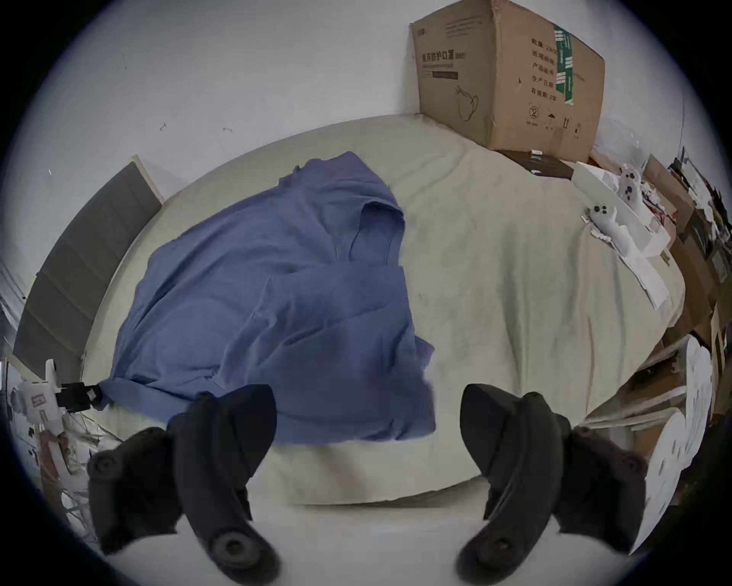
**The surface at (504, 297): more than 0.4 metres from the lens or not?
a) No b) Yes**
a) No

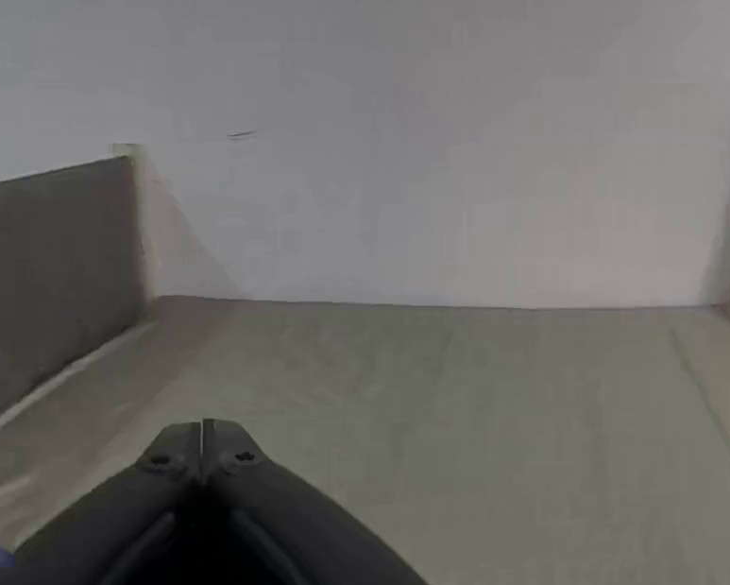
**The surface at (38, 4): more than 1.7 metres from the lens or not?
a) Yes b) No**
b) No

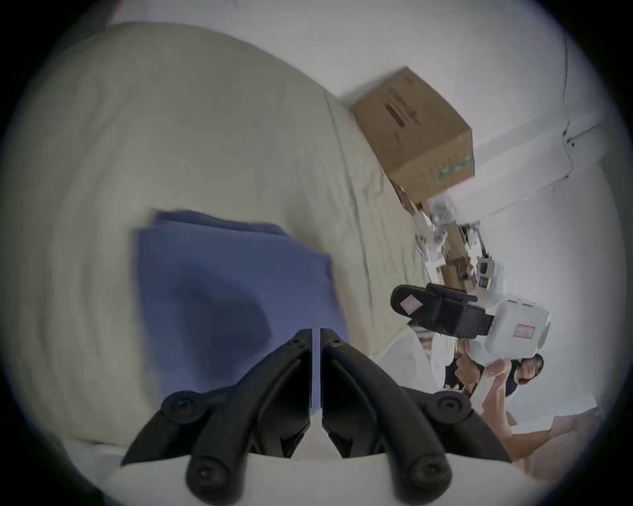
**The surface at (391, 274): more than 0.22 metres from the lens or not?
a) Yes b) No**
a) Yes

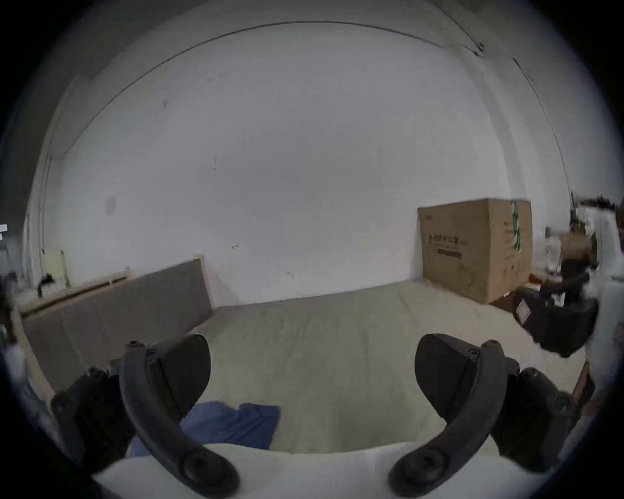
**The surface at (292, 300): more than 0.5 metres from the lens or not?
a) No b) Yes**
b) Yes

